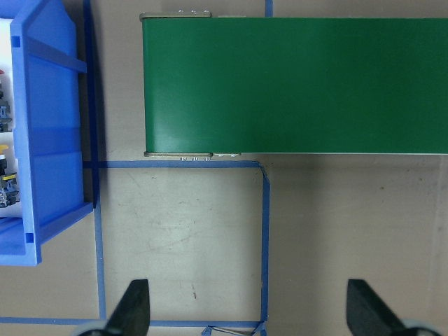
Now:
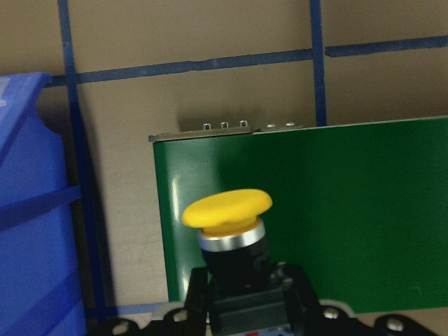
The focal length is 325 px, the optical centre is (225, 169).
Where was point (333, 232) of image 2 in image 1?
[262, 94]
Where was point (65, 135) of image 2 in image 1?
[78, 24]
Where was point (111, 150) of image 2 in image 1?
[112, 38]
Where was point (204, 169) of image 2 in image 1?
[175, 40]
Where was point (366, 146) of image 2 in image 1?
[288, 33]
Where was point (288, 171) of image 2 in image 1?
[234, 46]
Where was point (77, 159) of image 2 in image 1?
[85, 44]
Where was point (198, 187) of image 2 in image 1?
[170, 53]
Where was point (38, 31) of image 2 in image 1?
out of view
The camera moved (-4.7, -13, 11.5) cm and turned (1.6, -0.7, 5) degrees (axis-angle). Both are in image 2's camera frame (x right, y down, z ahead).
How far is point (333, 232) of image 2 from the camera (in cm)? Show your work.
Same point in image 1: (262, 94)
Lens distortion: small
Corrected for the turn = (262, 94) rotated by (-1.6, 0.7, -5) degrees = (260, 100)
Shift in y = 100 − 232 = -132 px
Pixels from centre = 100 − 169 = -69 px
Depth = (focal length × move down − pixels from centre × move ahead) ÷ shift = (325 × (-13) − (-69) × 11.5) ÷ (-132) = (-4225 − (-793.5)) ÷ (-132) = -3431.5 ÷ (-132) = 26.0 cm
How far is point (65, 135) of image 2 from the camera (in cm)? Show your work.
Same point in image 1: (78, 24)
Lens distortion: small
Corrected for the turn = (78, 24) rotated by (-1.6, 0.7, -5) degrees = (73, 48)
Shift in y = 48 − 135 = -87 px
Pixels from centre = 48 − 169 = -121 px
Depth = (focal length × move down − pixels from centre × move ahead) ÷ shift = (325 × (-13) − (-121) × 11.5) ÷ (-87) = (-4225 − (-1391.5)) ÷ (-87) = -2833.5 ÷ (-87) = 32.6 cm
